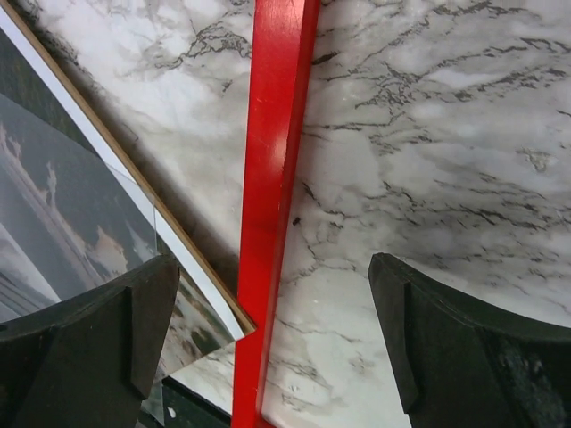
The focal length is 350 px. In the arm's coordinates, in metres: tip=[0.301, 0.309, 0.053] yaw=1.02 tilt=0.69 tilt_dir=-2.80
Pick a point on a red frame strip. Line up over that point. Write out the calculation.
Red frame strip: pixel (284, 22)
Spot straight below the gripper: (314, 227)
Offset right in the image ≈ -0.004 m
Offset up in the image ≈ 0.090 m
Image right, in the arm's axes = (cos(yaw), sin(yaw)) = (cos(1.02), sin(1.02)) = (0.523, 0.852)
Image up, in the arm's axes = (-sin(yaw), cos(yaw)) = (-0.852, 0.523)
Move = offset right × image right + offset up × image up = -0.004 × (0.523, 0.852) + 0.090 × (-0.852, 0.523) = (-0.079, 0.044) m
New position = tip + move = (0.301, 0.309) + (-0.079, 0.044) = (0.222, 0.353) m
Distance to move = √((-0.079)² + 0.044²) = 0.090 m
Lined up to begin with (within 0.02 m)? 0.090 ≥ 0.02, so no
